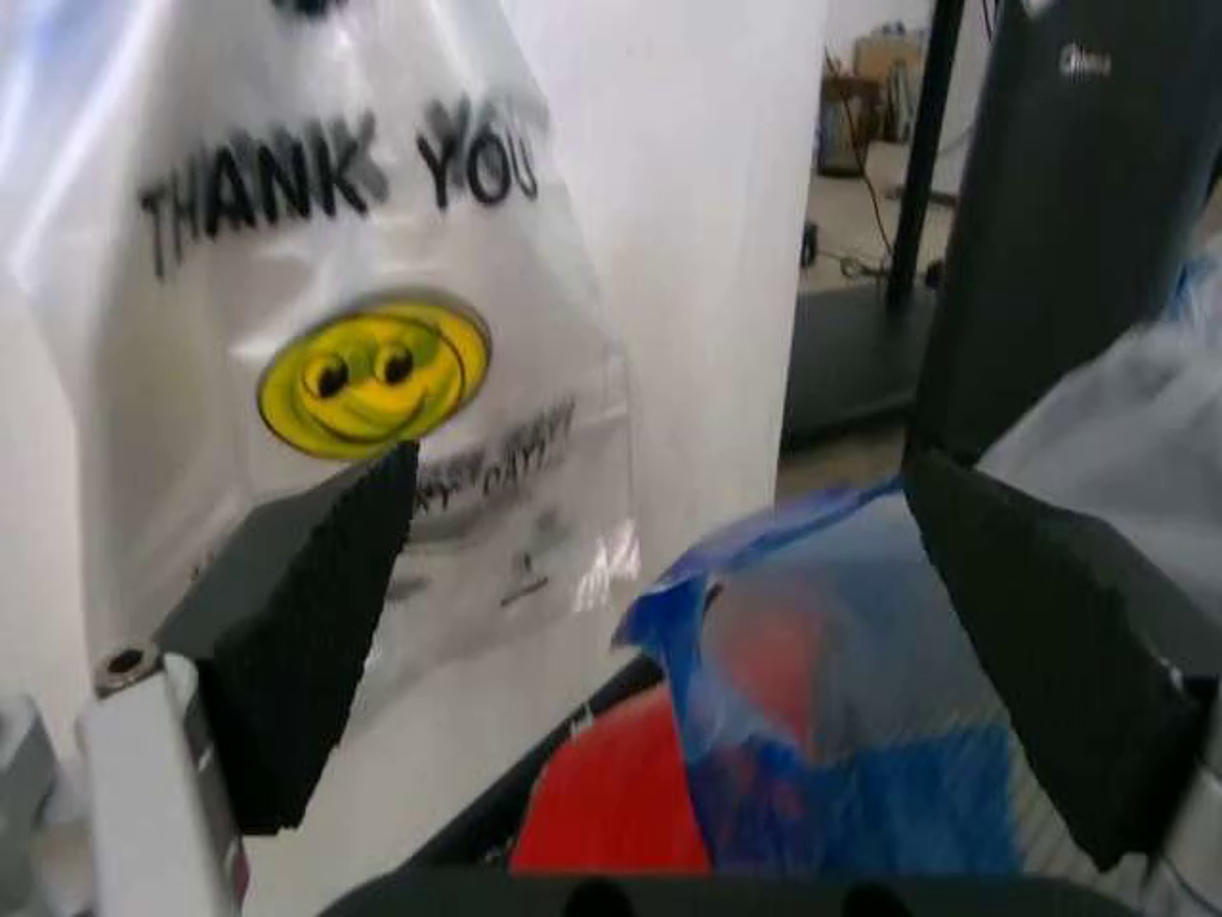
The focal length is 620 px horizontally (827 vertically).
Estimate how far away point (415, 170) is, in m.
0.324
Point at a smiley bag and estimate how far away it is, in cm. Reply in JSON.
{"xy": [294, 256], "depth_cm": 31.7}
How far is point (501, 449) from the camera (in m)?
0.388
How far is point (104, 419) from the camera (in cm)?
23.6
